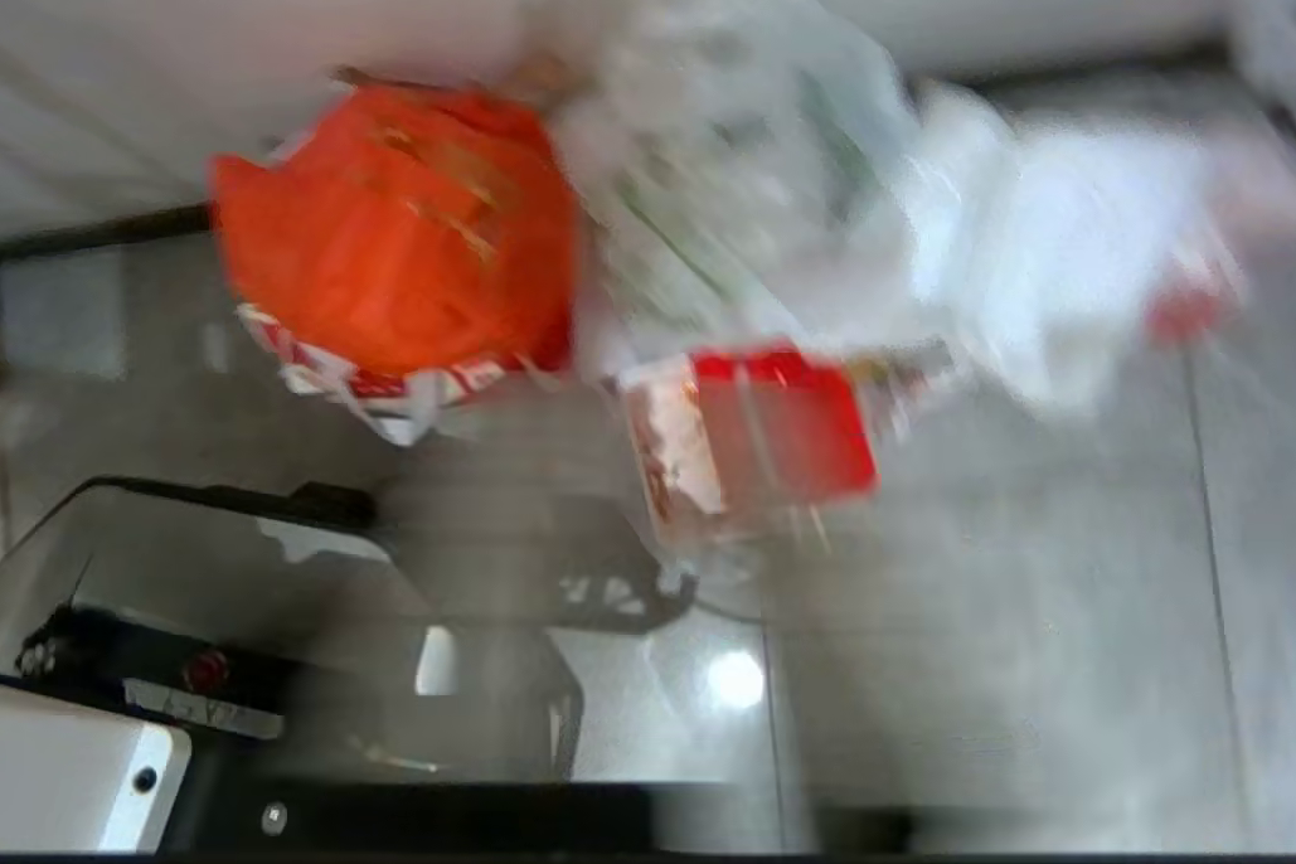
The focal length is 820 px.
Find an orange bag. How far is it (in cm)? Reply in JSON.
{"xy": [399, 237], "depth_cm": 53.9}
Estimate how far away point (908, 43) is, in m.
0.655
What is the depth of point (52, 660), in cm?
62.7
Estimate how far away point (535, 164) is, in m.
0.578
